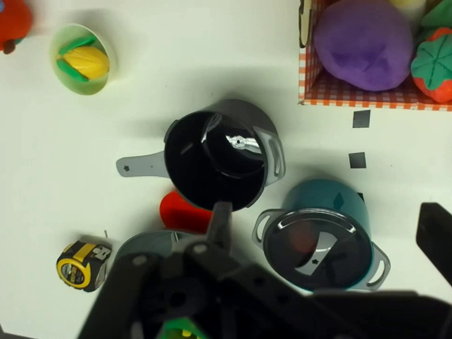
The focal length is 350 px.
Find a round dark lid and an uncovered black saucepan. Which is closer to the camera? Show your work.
Round dark lid: pixel (294, 252), depth ≈ 37.1 cm
Uncovered black saucepan: pixel (210, 160), depth ≈ 43.3 cm
Depths: 37.1 < 43.3
Answer: round dark lid
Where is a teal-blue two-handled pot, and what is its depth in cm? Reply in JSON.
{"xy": [318, 194], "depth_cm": 37.4}
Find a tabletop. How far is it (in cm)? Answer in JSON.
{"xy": [29, 146], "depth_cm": 52.0}
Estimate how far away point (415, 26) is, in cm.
28.9
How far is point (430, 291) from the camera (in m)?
0.450
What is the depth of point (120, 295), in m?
0.093
